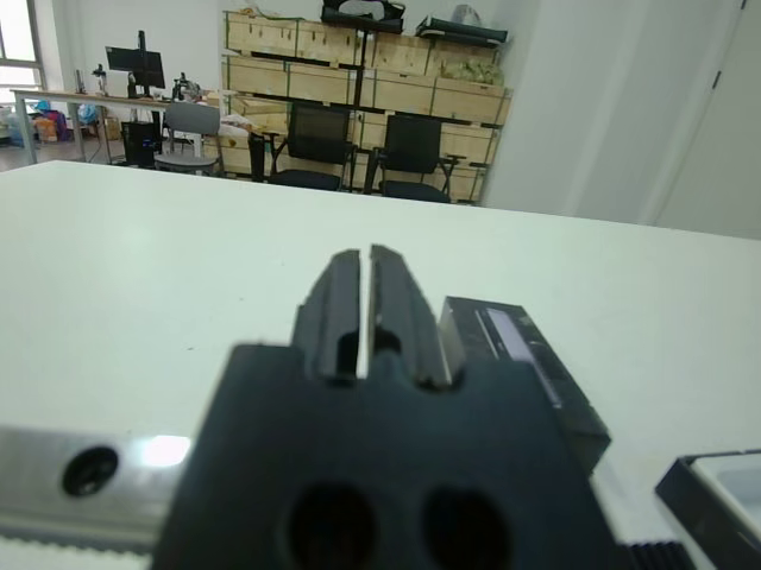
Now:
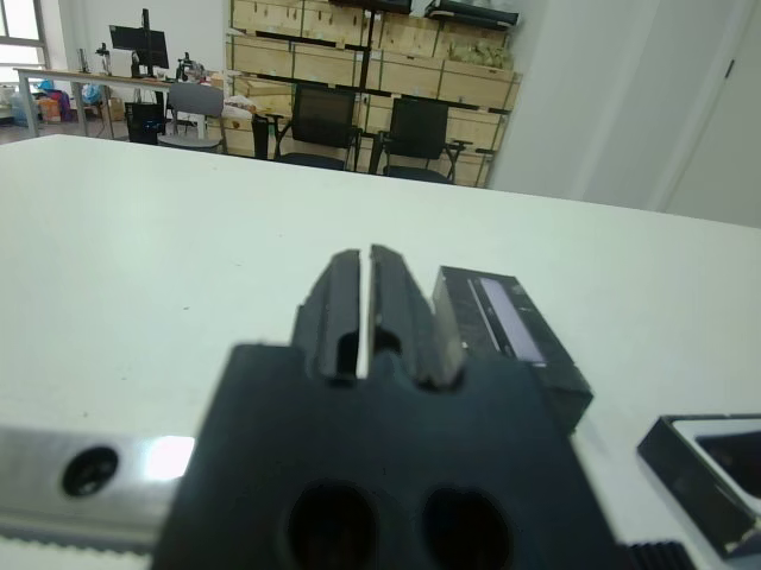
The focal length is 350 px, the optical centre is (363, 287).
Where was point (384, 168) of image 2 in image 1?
[380, 182]
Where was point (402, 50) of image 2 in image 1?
[395, 68]
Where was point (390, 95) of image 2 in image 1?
[384, 112]
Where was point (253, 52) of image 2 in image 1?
[249, 72]
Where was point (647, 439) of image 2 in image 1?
[665, 481]
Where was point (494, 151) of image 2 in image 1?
[487, 164]
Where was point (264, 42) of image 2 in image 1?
[259, 62]
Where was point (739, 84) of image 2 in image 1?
[726, 95]
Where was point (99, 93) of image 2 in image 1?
[95, 113]
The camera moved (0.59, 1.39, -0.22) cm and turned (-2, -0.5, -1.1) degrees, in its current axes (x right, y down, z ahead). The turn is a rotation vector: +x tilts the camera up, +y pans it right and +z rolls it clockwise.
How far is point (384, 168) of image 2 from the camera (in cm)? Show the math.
Same point in image 1: (380, 182)
Lens distortion: small
With the camera's turn undone = (380, 182) rotated by (2, 0.5, 1.1) degrees = (385, 169)
Shift in x = 385 − 384 = 1 px, too small to triangulate
Estimated depth ≈ 256.8 cm
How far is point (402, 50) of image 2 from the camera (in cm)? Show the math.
Same point in image 1: (395, 68)
Lens distortion: small
With the camera's turn undone = (395, 68) rotated by (2, 0.5, 1.1) degrees = (403, 51)
Shift in x = 403 − 402 = 1 px, too small to triangulate
Estimated depth ≈ 249.1 cm
